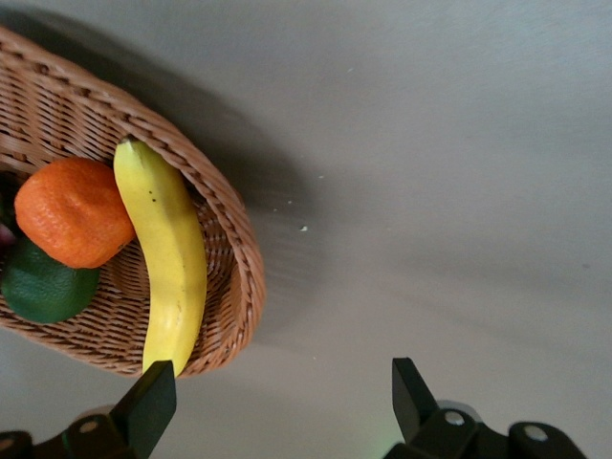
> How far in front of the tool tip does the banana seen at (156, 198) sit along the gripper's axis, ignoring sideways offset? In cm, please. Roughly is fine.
7 cm
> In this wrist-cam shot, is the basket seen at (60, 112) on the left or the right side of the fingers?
left
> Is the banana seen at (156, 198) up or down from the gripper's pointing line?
up
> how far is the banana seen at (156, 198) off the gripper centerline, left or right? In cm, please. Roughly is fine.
8 cm to the left
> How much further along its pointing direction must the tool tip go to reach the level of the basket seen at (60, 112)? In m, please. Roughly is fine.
0.12 m
